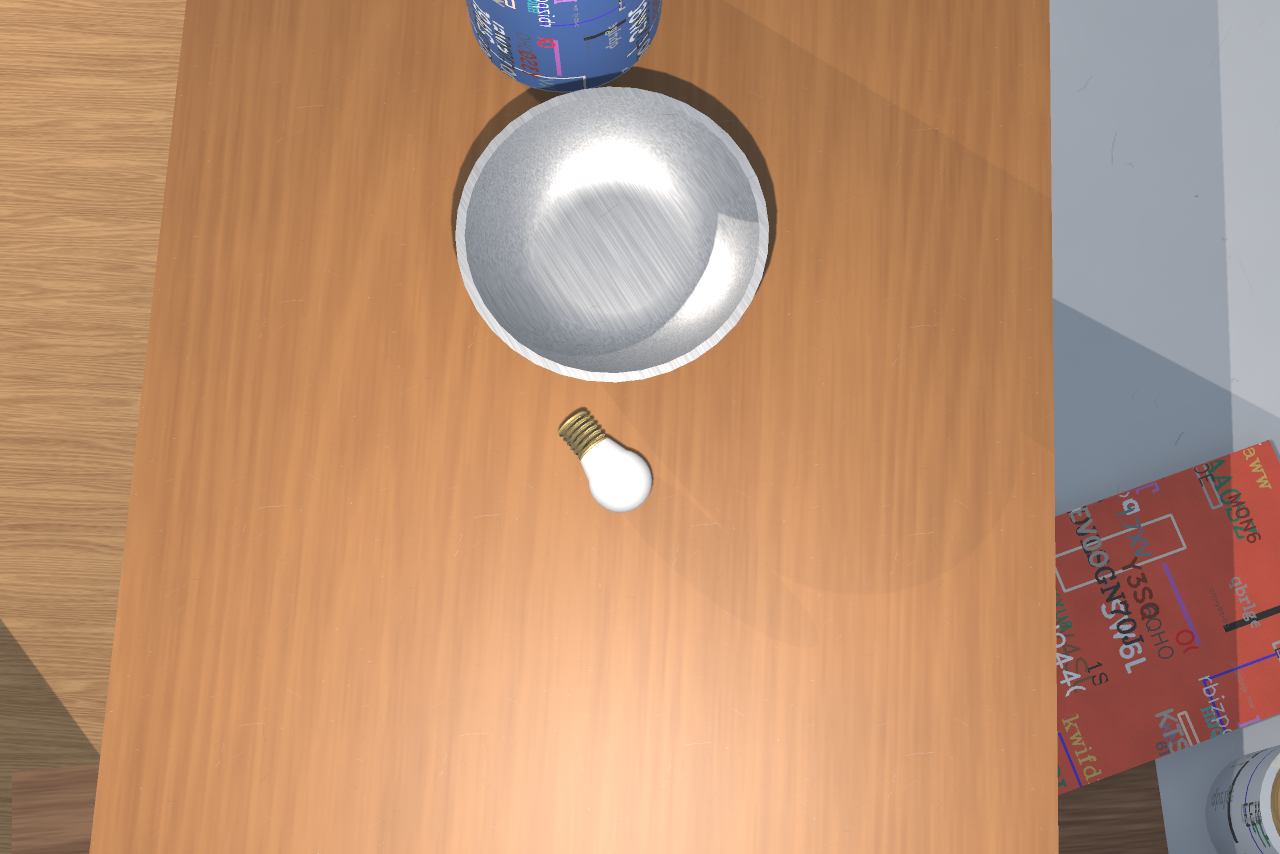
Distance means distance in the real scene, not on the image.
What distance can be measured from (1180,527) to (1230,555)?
29 millimetres

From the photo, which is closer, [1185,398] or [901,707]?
[901,707]

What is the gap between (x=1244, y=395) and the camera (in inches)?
40.66

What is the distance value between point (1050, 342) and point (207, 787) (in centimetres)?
30.5

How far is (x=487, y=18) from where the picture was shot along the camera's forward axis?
24.02 inches

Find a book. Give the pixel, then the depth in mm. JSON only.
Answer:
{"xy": [1167, 615], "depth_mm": 992}

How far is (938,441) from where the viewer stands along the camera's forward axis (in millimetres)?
615

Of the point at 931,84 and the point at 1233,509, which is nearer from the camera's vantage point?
the point at 931,84

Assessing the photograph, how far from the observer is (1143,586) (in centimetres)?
99.6

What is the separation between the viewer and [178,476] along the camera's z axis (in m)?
0.615

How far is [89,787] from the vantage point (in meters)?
0.986

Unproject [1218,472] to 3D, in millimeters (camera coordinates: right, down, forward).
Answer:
(307, 24, 1011)

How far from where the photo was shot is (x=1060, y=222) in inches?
41.69

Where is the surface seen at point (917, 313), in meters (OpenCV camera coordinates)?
(0.091, -0.037, 0.626)

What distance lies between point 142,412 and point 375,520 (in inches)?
3.36

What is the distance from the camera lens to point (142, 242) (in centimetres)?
173.9

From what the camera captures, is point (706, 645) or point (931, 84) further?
point (931, 84)

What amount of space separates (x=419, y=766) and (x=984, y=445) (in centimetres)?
20.7
